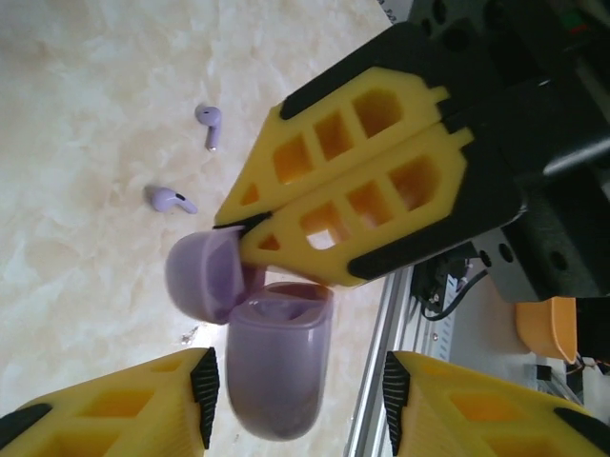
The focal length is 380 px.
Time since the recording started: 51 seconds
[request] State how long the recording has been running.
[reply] The recording has been running for 51 seconds.
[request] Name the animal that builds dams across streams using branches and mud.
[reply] The beaver
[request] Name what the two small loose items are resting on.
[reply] A pale, marbled surface
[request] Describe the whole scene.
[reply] A yellow and black gripper is at an open, light purple earbud case above a pale, marbled surface. Two matching earbuds lie loose nearby. Metal rails and an orange container are visible off to the right.
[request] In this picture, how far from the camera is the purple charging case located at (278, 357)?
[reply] 7.4 cm
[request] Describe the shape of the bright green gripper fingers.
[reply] The gripper fingers are yellow rather than green, and they taper and have openings through them.
